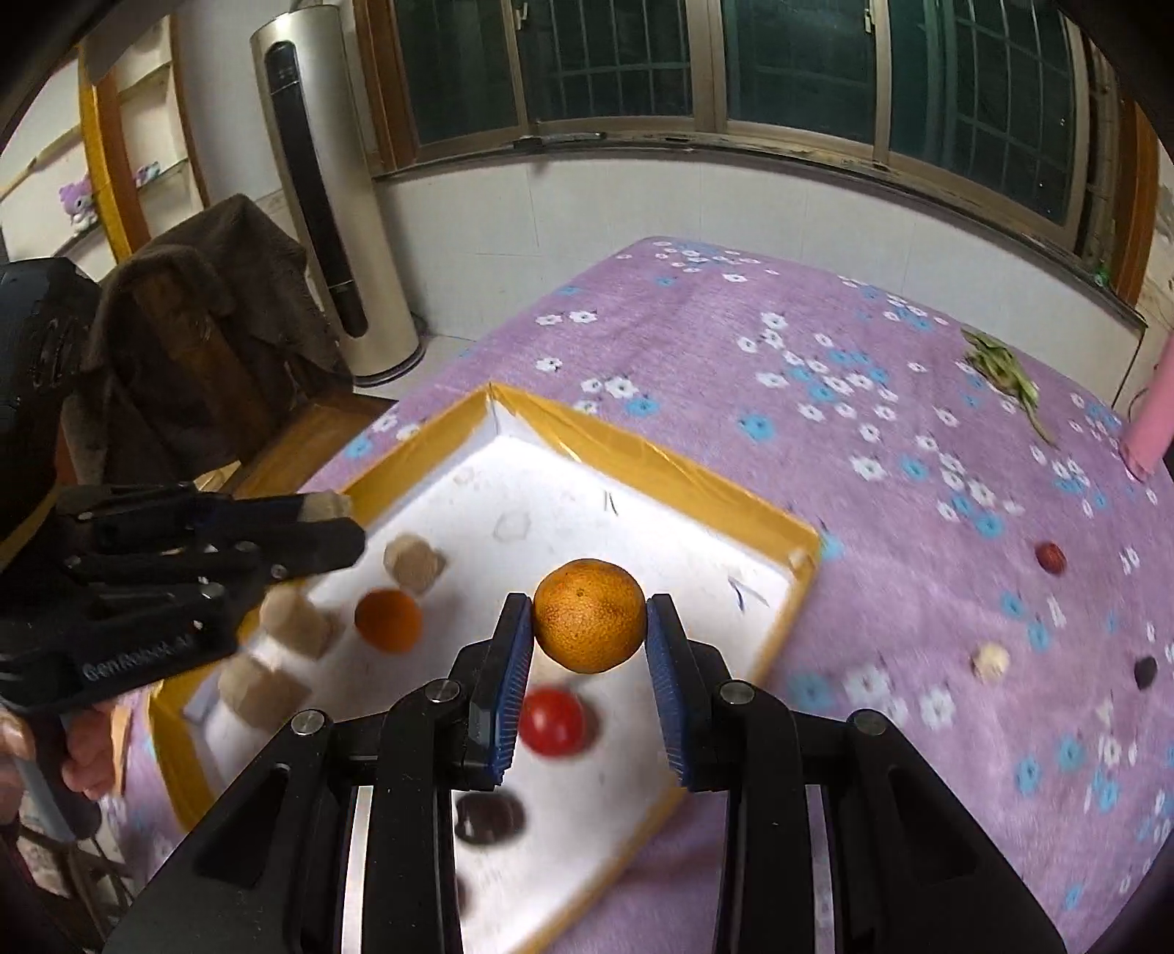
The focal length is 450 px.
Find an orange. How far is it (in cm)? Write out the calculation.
Pixel: (588, 607)
Opposite edges: (589, 559), (589, 673)
Size in the image = 673 - 559 = 114 px
Real size: about 3.0 cm
Distance from the camera = focal length * real size / size in the image = 450 * 3.0 / 114 = 11.8 cm
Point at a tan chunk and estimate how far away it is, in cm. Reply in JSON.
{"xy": [258, 693], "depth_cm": 16.4}
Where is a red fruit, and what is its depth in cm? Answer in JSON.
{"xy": [552, 726], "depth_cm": 15.6}
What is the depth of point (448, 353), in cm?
185.3
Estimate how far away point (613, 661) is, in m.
0.109
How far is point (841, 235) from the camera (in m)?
0.861
